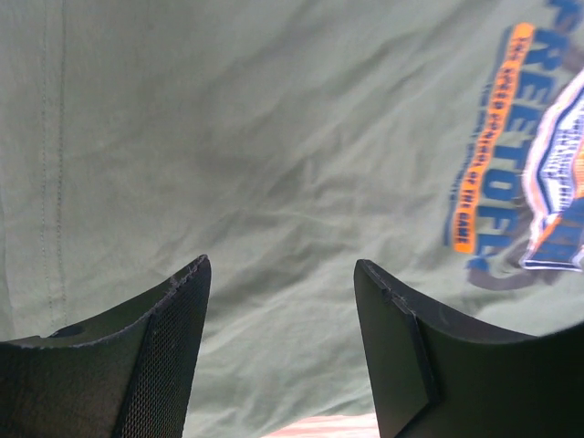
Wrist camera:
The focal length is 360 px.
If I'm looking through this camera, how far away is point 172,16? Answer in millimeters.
I'd estimate 150 millimeters.
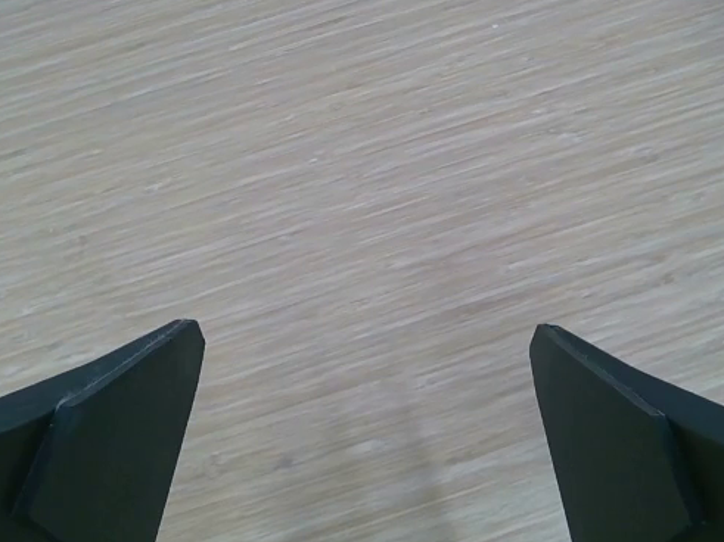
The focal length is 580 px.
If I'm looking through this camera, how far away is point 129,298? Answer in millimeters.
I'd estimate 331 millimeters.
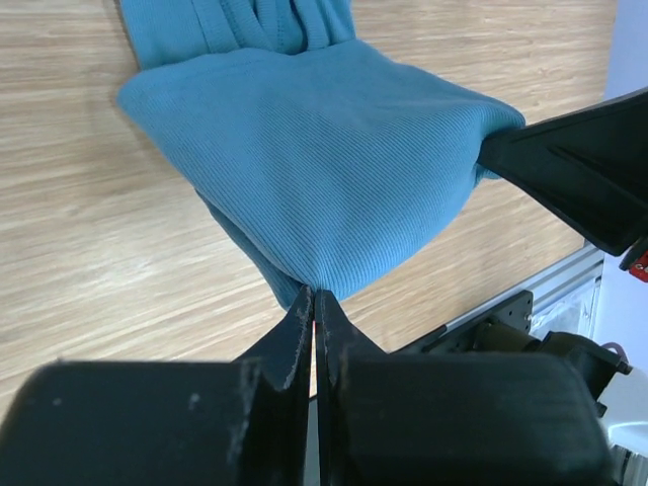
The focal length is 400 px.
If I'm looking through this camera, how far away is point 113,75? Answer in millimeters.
I'd estimate 225 millimeters.
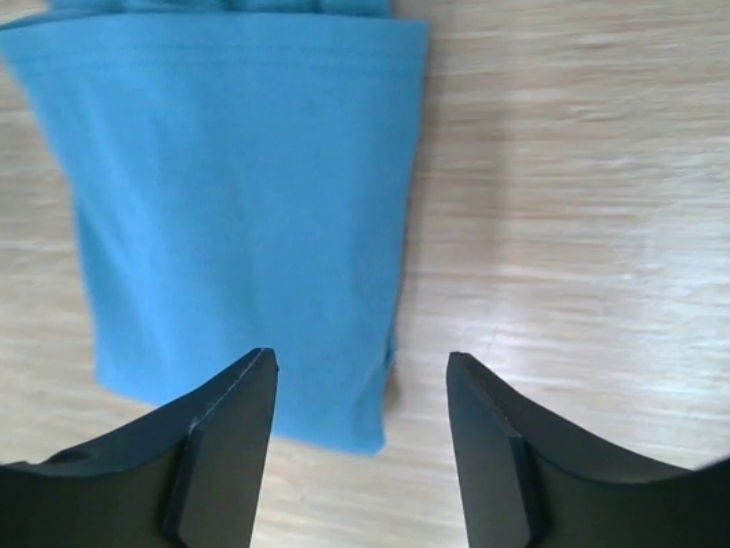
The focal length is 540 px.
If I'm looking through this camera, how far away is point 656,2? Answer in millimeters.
I'd estimate 170 millimeters.
